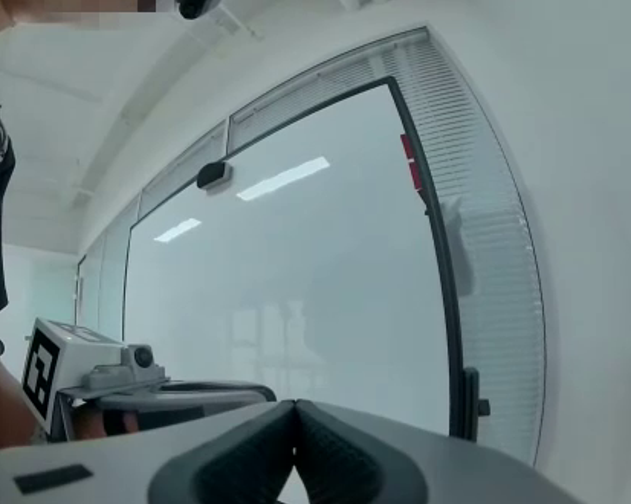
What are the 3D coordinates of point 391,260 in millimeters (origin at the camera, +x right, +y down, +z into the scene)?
(125, 12, 372)

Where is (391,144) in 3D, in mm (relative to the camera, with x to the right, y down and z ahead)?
(142, -201, 414)

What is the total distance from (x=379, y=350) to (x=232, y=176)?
557 millimetres

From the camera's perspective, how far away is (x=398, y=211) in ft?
1.262

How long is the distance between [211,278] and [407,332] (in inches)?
18.96

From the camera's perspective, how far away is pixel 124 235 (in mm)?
1691

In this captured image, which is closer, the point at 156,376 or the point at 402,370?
the point at 156,376

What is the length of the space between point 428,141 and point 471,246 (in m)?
0.364

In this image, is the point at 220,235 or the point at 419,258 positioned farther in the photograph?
the point at 220,235

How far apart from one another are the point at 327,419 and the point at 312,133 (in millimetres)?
544

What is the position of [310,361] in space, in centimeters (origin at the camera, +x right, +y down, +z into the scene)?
(-0.6, 20.0, 39.3)

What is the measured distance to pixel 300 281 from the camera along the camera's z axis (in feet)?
1.456

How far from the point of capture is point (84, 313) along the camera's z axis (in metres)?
2.168

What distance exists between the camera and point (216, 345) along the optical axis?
1.681 feet

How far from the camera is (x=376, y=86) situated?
455mm

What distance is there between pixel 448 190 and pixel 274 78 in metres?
1.078

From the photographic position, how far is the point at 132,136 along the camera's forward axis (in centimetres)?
214.7

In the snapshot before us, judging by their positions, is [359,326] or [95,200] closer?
[359,326]

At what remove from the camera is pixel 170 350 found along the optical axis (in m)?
0.606

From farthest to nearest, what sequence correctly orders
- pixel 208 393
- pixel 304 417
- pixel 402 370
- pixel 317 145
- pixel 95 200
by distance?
1. pixel 95 200
2. pixel 317 145
3. pixel 402 370
4. pixel 208 393
5. pixel 304 417

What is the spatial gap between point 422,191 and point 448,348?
0.247 meters

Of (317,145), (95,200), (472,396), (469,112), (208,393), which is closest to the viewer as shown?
(208,393)

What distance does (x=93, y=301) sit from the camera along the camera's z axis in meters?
1.966
